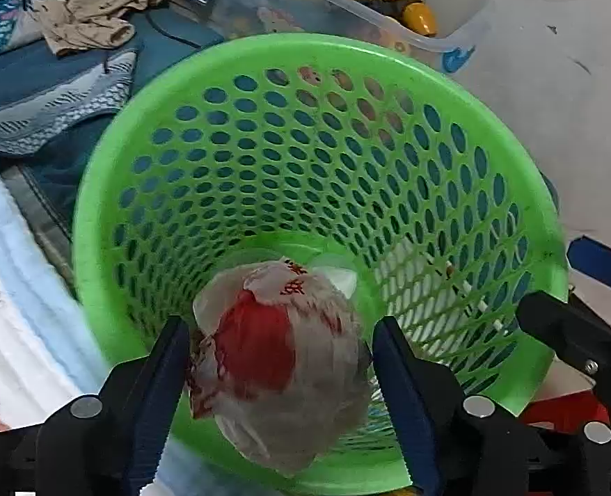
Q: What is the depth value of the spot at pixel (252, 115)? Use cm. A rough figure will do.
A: 30 centimetres
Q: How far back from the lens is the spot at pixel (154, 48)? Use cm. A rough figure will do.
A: 73 centimetres
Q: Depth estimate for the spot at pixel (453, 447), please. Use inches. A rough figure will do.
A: 3 inches
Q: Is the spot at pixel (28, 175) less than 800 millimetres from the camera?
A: yes
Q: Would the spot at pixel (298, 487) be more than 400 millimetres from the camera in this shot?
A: no
